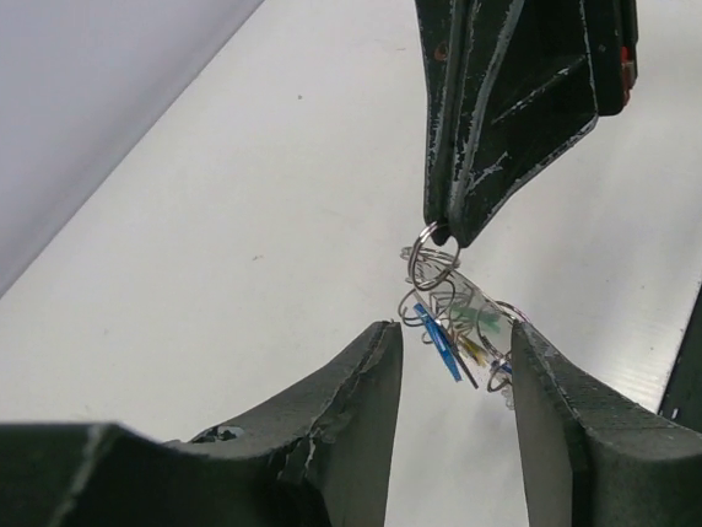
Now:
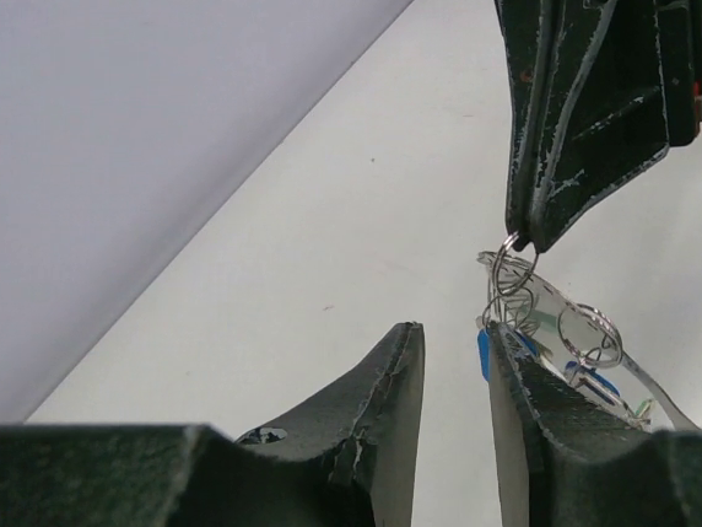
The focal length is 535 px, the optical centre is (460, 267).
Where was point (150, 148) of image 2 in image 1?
[38, 82]
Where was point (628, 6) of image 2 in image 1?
moved
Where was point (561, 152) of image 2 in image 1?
moved
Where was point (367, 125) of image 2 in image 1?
[291, 60]
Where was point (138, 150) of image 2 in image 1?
[23, 85]
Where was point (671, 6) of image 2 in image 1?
moved
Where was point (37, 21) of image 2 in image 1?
out of view
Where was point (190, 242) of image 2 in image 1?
[98, 190]
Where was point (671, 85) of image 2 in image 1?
moved
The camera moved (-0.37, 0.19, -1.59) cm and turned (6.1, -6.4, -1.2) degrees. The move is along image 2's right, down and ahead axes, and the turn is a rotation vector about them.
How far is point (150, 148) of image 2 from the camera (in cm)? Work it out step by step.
In image 1: (38, 82)
Lens distortion: too large to triangulate
Estimated depth ~ 66.7 cm
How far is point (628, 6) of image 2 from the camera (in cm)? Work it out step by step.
In image 1: it moved, so can't triangulate
Estimated depth ~ 17.5 cm
